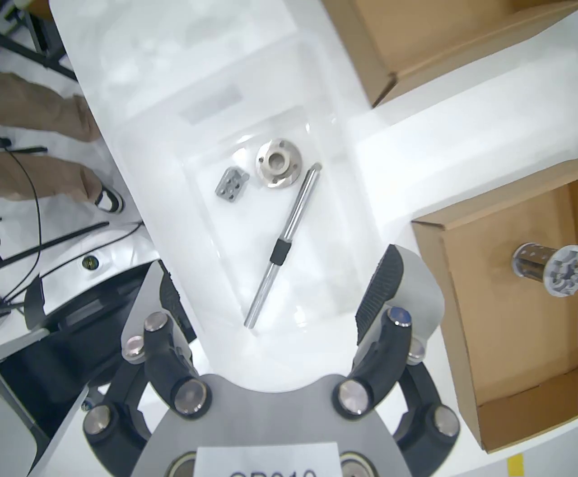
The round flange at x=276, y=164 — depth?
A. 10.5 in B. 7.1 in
A.
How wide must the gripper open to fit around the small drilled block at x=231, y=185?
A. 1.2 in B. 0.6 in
A.
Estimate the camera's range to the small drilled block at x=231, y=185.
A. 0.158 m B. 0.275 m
B.
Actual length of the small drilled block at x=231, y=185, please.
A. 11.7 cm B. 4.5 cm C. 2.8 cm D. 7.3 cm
B.
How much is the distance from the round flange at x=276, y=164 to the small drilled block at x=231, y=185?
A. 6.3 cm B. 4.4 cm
A.
